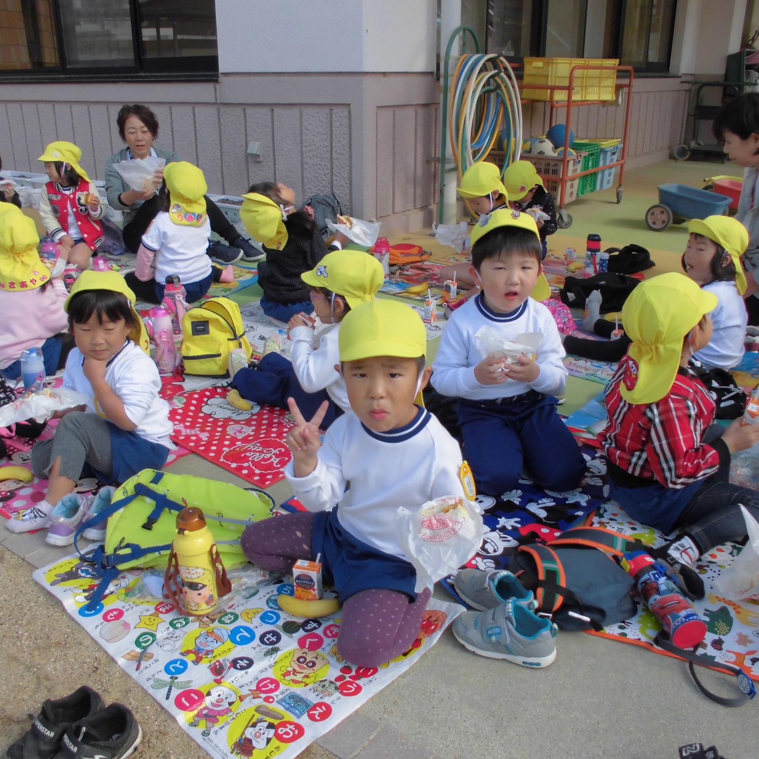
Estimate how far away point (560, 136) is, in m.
8.398
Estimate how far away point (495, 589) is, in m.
2.539
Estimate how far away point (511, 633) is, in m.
2.363
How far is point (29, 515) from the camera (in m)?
3.076
